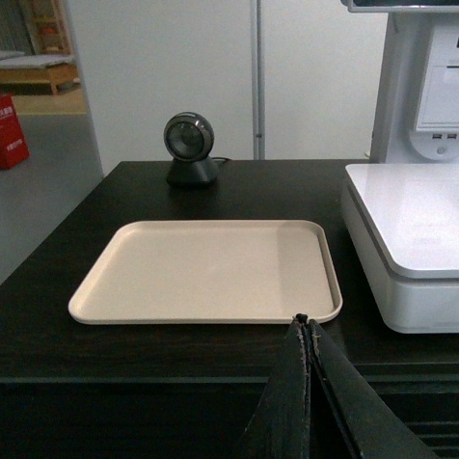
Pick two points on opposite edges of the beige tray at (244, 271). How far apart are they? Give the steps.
Physical size ≈ 30.4 cm
Edge pixels: (88, 272), (333, 271)
Size in pixels = √((333 - 88)² + (272 - 271)²) = 245 px
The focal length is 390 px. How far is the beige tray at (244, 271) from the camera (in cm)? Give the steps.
Distance from the camera = focal length · physical size / size in pixels = 390 · 30.4 / 245 = 48.4 cm
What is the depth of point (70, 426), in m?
0.406
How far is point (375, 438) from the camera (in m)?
0.063
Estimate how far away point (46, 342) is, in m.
0.395
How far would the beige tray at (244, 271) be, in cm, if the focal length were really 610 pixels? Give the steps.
Distance from the camera = focal length · physical size / size in pixels = 610 · 30.4 / 245 = 75.7 cm
